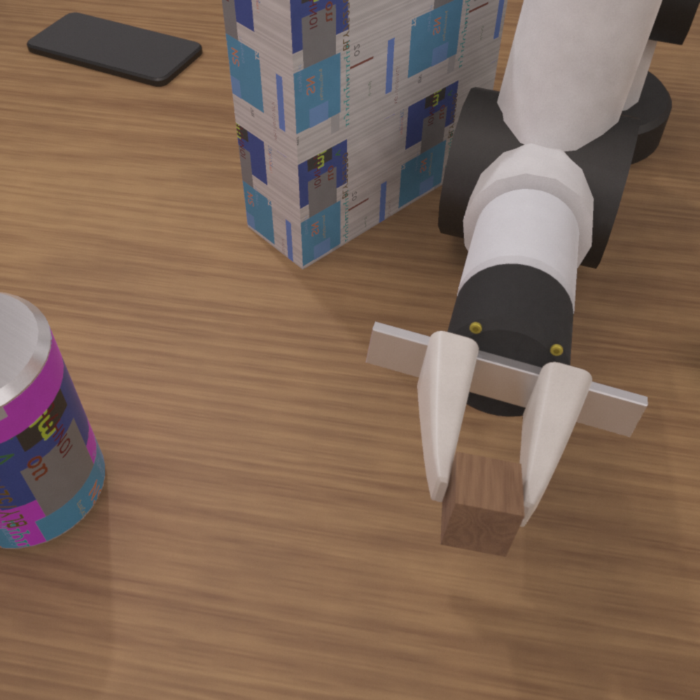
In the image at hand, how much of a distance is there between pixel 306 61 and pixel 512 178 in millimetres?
125

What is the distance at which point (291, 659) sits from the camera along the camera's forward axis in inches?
13.72

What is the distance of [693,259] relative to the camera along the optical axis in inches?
20.66

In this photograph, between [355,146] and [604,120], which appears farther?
[355,146]

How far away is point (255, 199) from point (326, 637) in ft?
0.926

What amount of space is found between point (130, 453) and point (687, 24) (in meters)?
0.437

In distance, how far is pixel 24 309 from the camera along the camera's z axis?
1.103 ft

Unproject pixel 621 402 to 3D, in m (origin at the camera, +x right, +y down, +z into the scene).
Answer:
(0.112, 0.021, 0.321)

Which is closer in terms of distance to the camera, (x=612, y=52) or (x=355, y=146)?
(x=612, y=52)

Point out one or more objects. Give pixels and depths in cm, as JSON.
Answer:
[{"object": "phone", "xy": [115, 48], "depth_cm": 68.5}]

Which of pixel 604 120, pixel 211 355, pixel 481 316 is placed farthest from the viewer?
pixel 211 355

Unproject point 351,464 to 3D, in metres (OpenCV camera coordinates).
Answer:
(0.001, 0.061, 0.416)

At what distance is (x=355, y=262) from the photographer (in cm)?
52.0

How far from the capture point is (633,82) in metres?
0.563

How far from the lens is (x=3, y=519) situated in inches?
14.02

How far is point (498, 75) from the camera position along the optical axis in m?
0.678

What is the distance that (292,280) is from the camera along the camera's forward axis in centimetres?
50.8

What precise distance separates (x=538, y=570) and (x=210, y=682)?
0.529ft
